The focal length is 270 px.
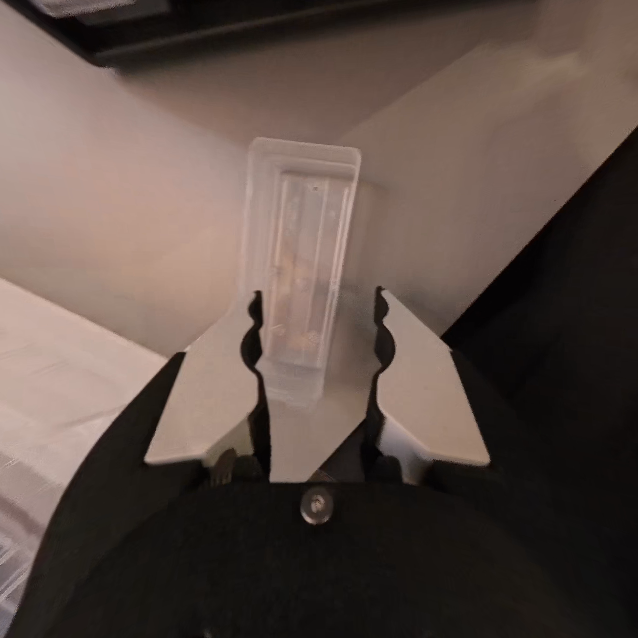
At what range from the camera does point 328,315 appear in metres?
0.19

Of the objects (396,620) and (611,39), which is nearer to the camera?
(396,620)

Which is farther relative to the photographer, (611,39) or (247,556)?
(611,39)

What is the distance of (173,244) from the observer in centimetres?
19.7

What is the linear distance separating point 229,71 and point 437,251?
171 mm

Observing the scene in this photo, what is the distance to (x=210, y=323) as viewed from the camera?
0.21 meters

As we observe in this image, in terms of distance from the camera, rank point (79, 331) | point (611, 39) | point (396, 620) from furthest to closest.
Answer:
point (79, 331), point (611, 39), point (396, 620)

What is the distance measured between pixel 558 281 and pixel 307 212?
16.5cm

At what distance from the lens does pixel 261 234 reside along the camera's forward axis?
18.6 centimetres

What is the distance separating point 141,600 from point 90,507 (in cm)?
2.3

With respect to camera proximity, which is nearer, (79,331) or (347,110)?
(347,110)

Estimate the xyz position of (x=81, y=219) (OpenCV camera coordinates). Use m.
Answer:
(-0.179, -0.075, 0.202)

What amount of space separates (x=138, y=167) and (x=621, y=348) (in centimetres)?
34.2

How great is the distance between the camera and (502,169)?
6.18 inches

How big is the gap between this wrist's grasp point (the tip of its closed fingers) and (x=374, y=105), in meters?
0.12

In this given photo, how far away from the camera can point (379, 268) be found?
0.589 feet

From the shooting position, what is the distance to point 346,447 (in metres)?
0.21

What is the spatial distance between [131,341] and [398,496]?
0.24 metres

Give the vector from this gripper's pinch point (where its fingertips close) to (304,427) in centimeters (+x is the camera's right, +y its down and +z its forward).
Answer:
(-1.2, 10.2, 6.3)

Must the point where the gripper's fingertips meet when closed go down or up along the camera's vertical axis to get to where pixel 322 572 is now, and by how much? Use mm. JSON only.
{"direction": "down", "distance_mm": 55}

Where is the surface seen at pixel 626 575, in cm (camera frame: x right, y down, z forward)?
(20.5, 17.1, 17.9)

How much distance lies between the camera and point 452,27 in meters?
0.14

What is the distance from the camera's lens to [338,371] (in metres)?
0.20

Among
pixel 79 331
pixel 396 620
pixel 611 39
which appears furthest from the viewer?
pixel 79 331

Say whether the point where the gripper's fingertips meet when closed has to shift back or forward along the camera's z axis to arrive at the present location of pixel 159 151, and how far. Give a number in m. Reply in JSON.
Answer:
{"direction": "forward", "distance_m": 0.031}

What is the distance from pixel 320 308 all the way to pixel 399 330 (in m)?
0.10

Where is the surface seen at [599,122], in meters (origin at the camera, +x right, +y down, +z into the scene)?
(0.152, -0.106, 0.145)
